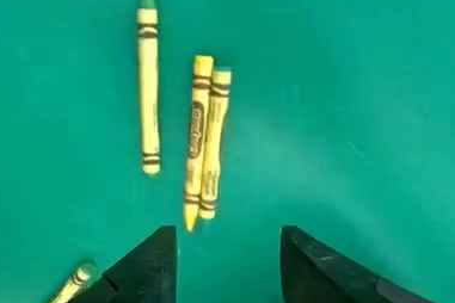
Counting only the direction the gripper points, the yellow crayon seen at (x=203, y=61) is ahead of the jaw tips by 0.09 m.
